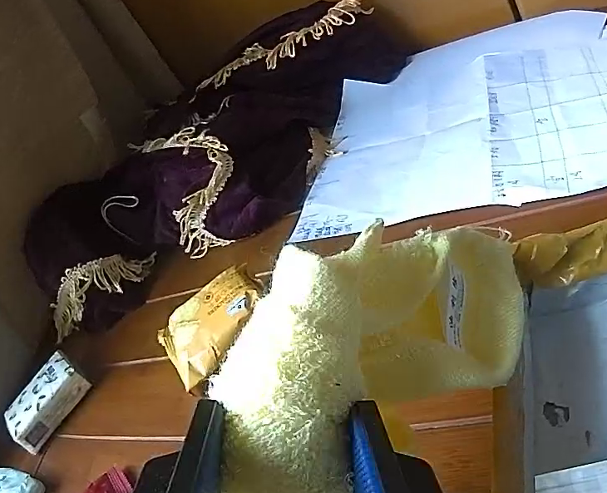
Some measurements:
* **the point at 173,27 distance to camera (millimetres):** 559
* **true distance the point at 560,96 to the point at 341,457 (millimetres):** 335
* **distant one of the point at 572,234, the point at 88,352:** point at 88,352
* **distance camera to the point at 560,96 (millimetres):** 338
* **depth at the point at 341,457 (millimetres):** 108
